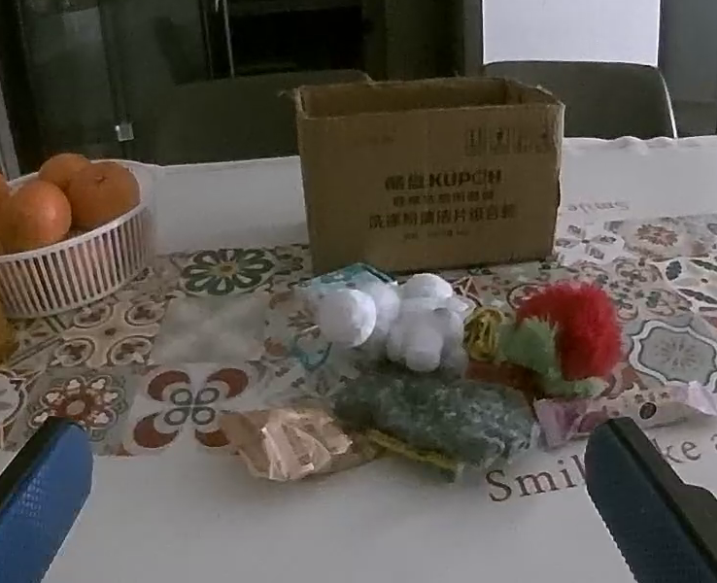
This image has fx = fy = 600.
**How far from the camera would you say the spot near column 404, row 317 is? Report lengths in cm.**
I'd estimate 39.8cm.

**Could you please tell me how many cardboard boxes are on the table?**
Just one.

**Which is more close to camera, the open cardboard box near column 428, row 176 or the gold wrapper near column 288, row 443?**
the gold wrapper

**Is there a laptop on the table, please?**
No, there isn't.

**The spot near column 404, row 317 and point column 219, row 243: distance? Report lengths in cm.**
Estimated: 30.2cm.

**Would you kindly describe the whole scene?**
A table with a patterned covering holds a brown cardboard box, a white basket of orange fruit, and a cluster of small items in the middle. The cluster includes fluffy white balls, a bright red fuzzy object, a crinkled gold-brown packet and a dark greenish-grey bundle. Chairs stand behind the table, and two blue and black gripper fingers show at the bottom corners.

